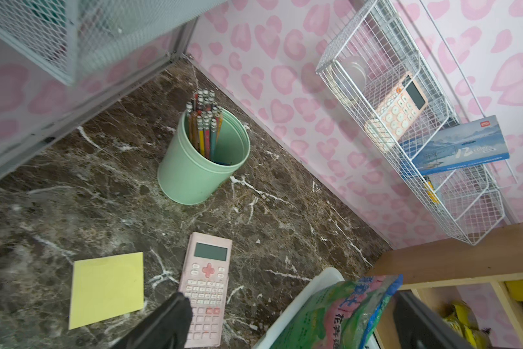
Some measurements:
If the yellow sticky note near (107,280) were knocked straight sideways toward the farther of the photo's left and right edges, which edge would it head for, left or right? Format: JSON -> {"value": "right"}
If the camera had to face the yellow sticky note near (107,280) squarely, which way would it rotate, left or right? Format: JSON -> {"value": "left"}
